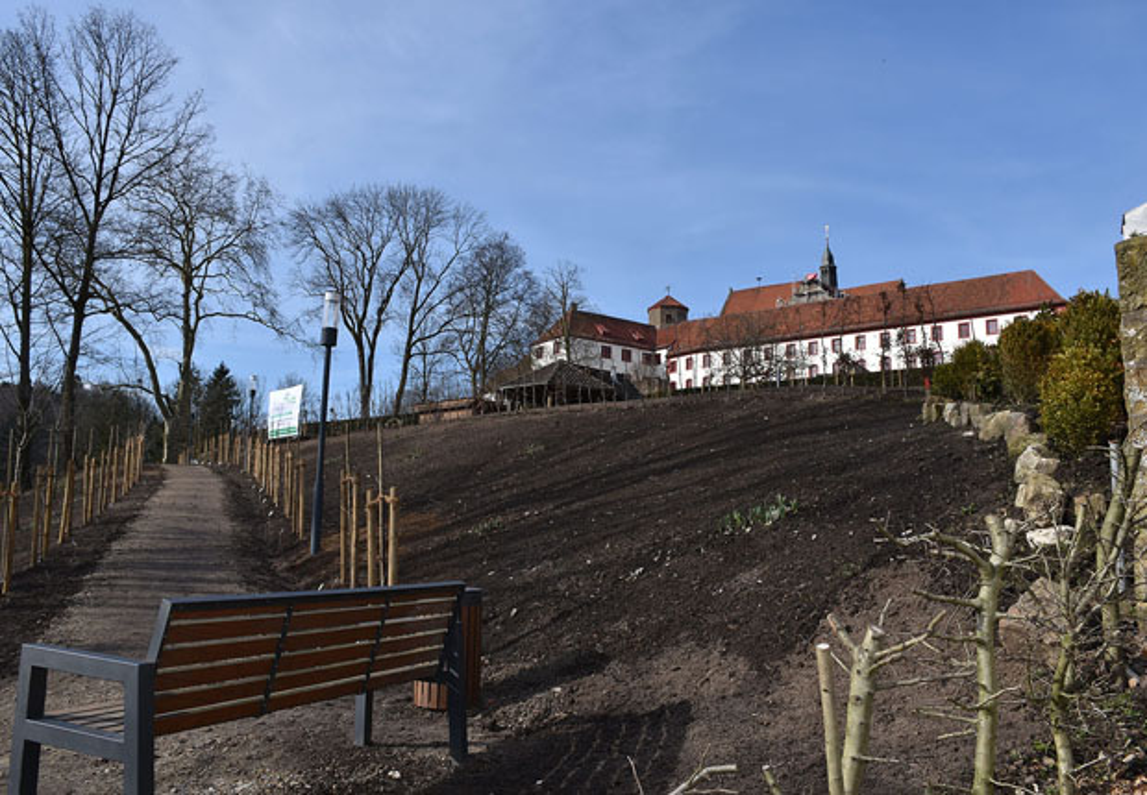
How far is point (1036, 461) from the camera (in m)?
6.047
